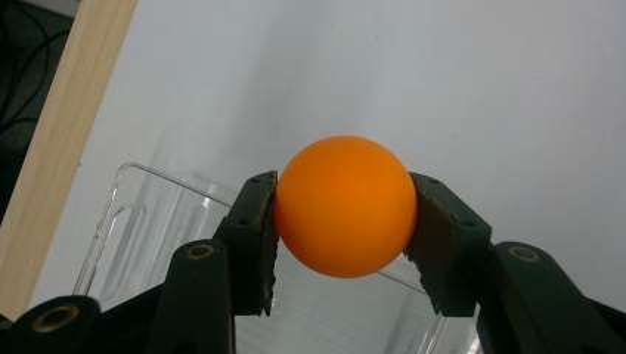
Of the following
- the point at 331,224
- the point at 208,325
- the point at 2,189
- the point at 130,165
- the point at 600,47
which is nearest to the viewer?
the point at 208,325

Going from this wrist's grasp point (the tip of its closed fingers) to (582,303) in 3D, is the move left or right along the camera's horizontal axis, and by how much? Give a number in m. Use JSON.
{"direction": "right", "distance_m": 0.030}

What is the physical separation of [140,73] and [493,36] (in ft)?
1.093

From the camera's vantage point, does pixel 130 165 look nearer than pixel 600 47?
No

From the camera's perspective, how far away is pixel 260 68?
0.299 meters

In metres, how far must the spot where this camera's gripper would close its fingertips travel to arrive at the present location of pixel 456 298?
0.054

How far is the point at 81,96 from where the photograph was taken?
1.208ft

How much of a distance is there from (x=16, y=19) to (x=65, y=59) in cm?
128.6

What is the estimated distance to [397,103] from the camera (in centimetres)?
26.7

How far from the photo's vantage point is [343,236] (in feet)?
0.238

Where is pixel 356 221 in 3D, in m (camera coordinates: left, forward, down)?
(-0.010, 0.072, 0.010)

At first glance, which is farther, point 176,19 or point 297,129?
point 176,19

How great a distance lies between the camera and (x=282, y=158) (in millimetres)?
288

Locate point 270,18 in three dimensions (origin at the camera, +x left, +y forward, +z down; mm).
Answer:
(40, 300, -149)

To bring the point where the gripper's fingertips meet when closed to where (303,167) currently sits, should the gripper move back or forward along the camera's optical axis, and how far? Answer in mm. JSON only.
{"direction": "back", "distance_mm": 34}

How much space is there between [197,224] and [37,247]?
22.1 centimetres

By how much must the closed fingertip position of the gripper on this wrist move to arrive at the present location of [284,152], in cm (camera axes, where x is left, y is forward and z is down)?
(3.5, 17.5, -2.9)

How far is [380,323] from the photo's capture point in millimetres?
260

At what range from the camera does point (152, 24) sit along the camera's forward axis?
333 millimetres

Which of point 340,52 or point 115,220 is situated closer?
point 340,52

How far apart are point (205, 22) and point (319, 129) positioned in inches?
6.37

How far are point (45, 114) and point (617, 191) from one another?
22.97 inches

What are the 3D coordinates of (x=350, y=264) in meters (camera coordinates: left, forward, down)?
(-0.009, 0.075, 0.021)

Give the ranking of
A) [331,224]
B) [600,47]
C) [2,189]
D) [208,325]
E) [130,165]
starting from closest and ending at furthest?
[208,325] → [331,224] → [600,47] → [130,165] → [2,189]

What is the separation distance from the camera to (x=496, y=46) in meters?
0.252

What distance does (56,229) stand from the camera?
1.146 ft

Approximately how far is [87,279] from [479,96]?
413mm
